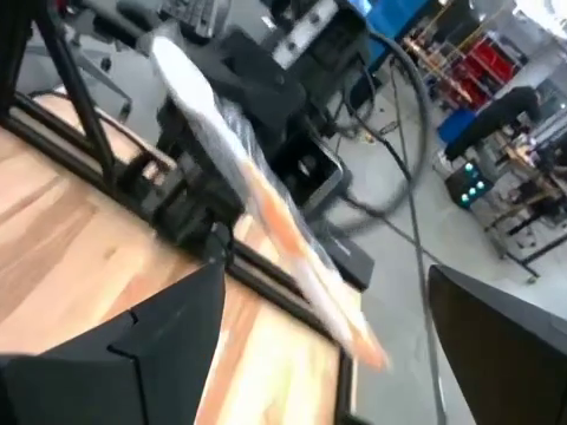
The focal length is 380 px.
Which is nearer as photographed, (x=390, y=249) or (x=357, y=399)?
(x=357, y=399)

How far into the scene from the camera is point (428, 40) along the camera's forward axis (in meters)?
5.531

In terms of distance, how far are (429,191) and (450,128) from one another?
190.8 centimetres

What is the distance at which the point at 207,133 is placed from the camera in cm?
15.9

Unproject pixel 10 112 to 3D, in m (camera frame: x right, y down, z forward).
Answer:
(-0.437, -0.160, 0.616)

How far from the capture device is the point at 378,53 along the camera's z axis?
0.800 metres

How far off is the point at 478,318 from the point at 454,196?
5286mm

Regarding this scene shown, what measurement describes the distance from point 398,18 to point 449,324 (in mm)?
849

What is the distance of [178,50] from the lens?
0.150 meters

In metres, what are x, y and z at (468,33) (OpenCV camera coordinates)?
(2.623, -2.539, 5.351)

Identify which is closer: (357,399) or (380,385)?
(357,399)

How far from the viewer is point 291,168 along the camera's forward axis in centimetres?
25.5

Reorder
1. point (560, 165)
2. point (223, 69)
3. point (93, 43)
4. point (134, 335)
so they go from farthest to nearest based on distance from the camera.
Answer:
point (560, 165)
point (93, 43)
point (223, 69)
point (134, 335)

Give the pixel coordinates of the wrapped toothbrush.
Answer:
[266,224]

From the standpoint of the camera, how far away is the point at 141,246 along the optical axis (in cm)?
62.6

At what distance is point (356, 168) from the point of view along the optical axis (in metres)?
3.654

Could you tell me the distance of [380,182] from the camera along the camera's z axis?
3.828m

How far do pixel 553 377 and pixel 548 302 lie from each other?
18.288 feet
